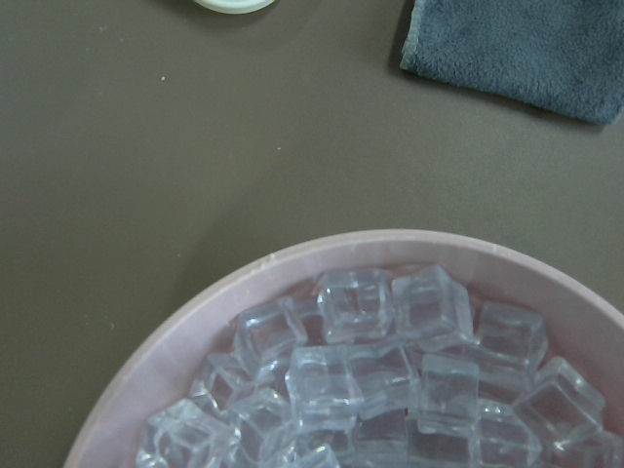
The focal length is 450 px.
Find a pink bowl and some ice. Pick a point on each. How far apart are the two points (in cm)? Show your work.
Pink bowl: at (583, 324), depth ≈ 14.6 cm
Ice: at (434, 314), depth ≈ 15.7 cm
Offset across the image ≈ 4.5 cm
Depth offset = 15.7 - 14.6 = 1.1 cm
Distance = sqrt(offset across the image^2 + depth offset^2) = sqrt(4.5^2 + 1.1^2) = 4.6 cm
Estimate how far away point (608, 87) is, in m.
0.238
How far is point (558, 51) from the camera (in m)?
0.246
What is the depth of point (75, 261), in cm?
23.1
